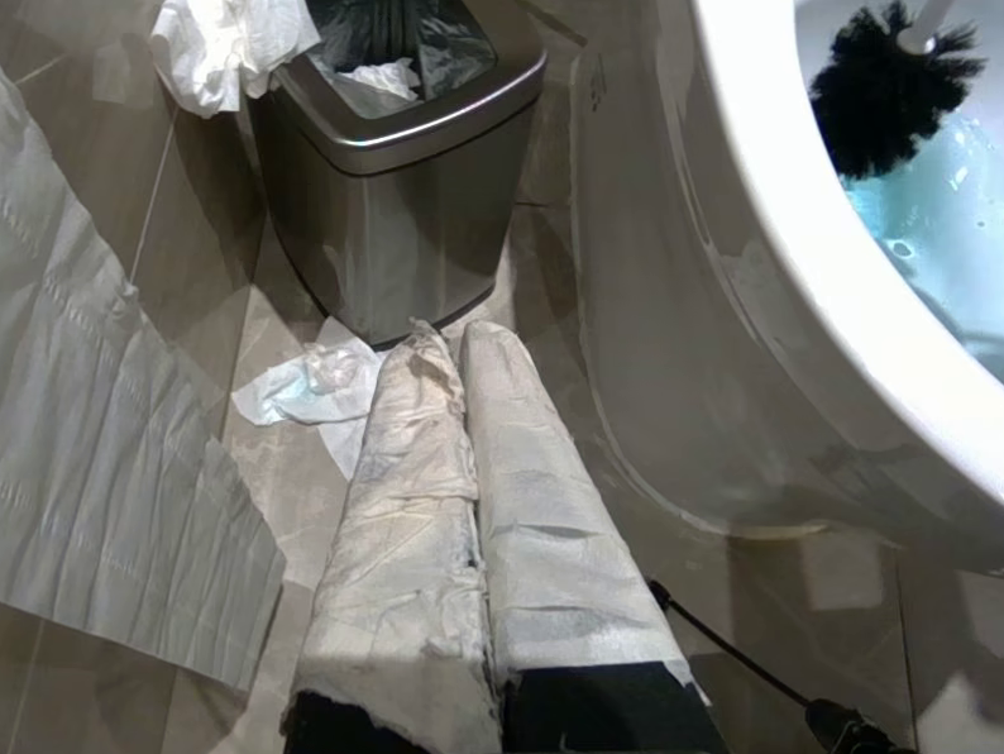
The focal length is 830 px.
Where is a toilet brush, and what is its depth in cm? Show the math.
Pixel: (889, 85)
Endpoints: (868, 7), (967, 94)
Size in the image = sqrt((967 - 868)^2 + (94 - 7)^2) = 132 px
Physical size: about 8.8 cm
Distance = focal length * physical size / size in the image = 830 * 8.8 / 132 = 55.3 cm
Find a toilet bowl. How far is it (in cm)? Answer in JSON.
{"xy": [917, 391], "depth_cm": 32.8}
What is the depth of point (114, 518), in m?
0.28
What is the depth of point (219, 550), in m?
0.43
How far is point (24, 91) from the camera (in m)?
0.38
